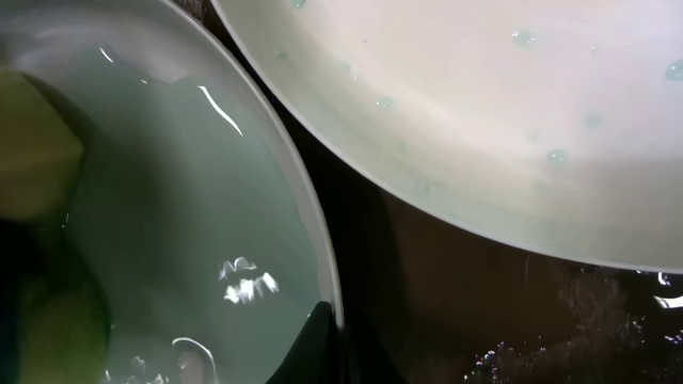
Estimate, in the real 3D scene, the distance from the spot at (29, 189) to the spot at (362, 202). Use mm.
99 mm

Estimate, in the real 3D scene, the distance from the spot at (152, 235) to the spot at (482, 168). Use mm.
100 mm

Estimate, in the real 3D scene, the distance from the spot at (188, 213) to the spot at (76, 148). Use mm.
42 mm

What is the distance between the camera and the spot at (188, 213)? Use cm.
10.5 cm

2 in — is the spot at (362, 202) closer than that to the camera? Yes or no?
no

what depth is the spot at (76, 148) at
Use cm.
10.8 cm

